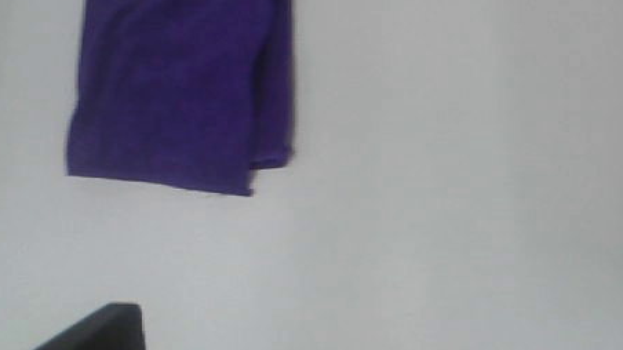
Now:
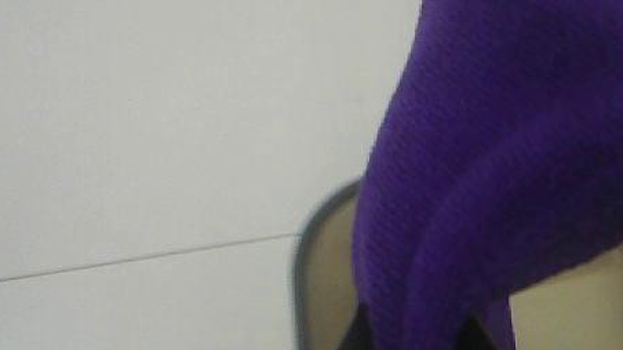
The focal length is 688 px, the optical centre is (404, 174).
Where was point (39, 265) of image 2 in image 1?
out of view
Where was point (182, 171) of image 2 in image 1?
out of view
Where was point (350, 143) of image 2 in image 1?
out of view
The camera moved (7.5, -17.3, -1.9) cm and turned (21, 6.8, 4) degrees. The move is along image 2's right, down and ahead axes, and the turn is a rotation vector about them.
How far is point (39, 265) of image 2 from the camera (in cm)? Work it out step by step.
Match in image 1: out of view, so can't triangulate
Depth ≈ 51.3 cm
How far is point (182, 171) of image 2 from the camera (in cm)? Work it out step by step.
Match in image 1: out of view, so can't triangulate
Depth ≈ 51.5 cm
